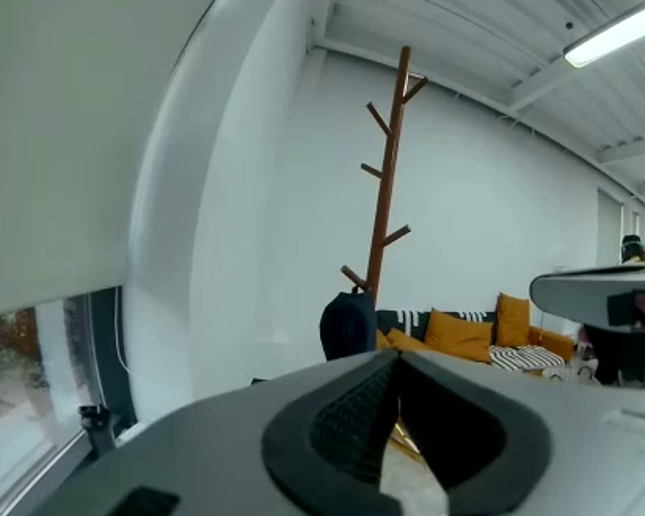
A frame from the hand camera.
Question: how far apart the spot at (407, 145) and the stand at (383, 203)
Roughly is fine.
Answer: 1.6 m

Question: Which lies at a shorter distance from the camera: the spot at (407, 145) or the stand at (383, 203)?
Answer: the stand at (383, 203)

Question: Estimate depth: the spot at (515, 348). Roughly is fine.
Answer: 1.6 m

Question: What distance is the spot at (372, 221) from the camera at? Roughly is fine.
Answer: 1.8 m

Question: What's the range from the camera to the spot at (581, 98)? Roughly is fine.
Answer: 1.1 m

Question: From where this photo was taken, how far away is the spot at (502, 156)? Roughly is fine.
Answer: 1.8 m

